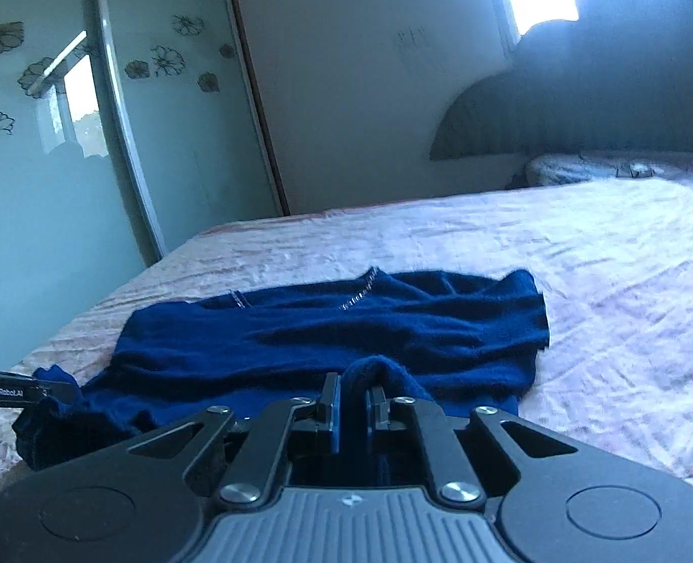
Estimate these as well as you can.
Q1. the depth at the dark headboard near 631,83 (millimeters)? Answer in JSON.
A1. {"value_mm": 1021}

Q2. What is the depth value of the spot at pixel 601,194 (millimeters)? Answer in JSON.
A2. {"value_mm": 574}

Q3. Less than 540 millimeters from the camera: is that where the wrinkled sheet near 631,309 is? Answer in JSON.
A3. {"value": true}

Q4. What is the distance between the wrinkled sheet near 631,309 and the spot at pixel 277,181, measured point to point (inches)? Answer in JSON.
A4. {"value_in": 65.8}

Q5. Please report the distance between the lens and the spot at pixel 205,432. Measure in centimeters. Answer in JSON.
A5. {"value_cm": 7.4}

